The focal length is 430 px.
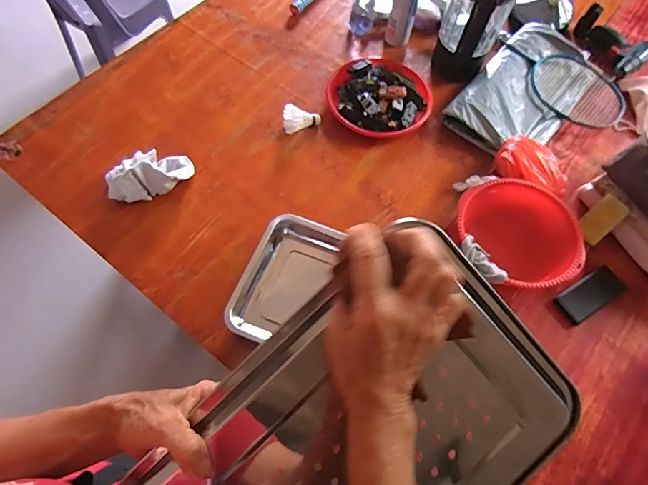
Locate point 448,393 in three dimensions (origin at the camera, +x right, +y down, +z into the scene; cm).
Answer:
(10.3, 12.6, 35.1)

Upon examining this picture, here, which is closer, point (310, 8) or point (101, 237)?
point (101, 237)

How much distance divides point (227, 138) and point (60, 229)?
92.7 centimetres

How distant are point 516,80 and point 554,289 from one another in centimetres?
55.5

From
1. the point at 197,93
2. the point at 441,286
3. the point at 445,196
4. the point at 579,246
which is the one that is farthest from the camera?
the point at 197,93

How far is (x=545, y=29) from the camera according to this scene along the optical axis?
1.165 metres

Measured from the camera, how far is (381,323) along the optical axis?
28.3cm

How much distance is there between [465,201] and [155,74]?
0.814 metres

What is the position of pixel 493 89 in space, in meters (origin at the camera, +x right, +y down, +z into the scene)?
(0.416, -0.374, 1.065)

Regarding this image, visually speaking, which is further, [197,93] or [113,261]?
[197,93]

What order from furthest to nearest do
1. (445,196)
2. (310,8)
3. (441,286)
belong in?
(310,8)
(445,196)
(441,286)

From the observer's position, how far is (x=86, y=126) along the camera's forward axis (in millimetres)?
981

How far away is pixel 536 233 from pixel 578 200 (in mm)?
229

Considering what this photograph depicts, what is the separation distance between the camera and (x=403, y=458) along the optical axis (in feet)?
0.934

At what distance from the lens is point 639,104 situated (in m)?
1.085

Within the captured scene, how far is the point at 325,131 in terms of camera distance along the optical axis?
101.5cm

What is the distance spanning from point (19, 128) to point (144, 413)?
0.935 m

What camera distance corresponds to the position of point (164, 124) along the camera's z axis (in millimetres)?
996

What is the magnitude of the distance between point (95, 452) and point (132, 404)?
0.194ft

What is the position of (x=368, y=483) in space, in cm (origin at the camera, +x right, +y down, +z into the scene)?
(2.9, 15.8, 27.2)

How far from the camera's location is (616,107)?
108.8cm

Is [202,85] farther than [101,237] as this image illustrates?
Yes

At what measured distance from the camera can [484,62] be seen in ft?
3.623
